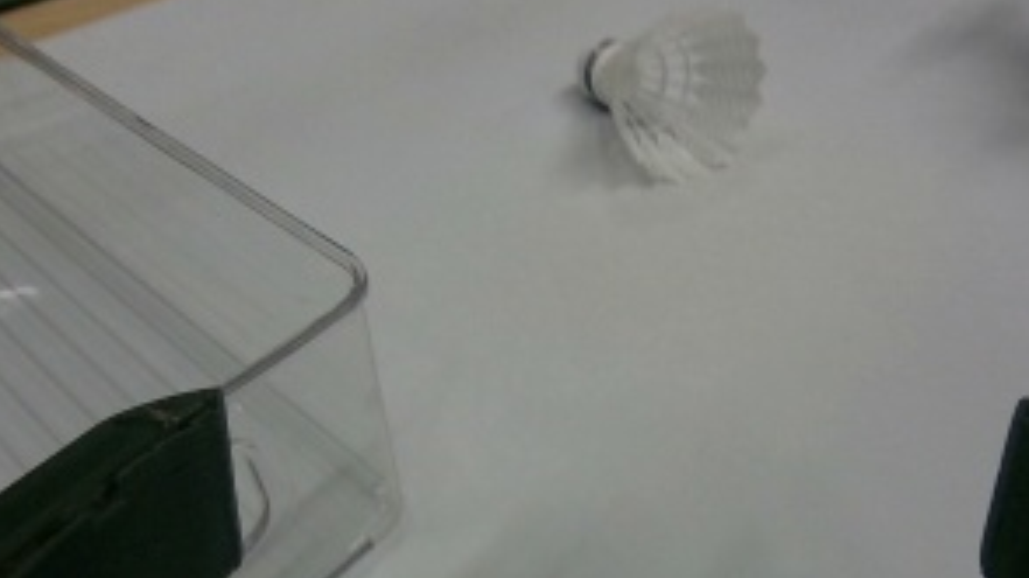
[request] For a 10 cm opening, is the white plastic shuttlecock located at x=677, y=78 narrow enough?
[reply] Yep.
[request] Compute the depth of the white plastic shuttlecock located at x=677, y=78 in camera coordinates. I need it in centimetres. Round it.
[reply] 29 cm.
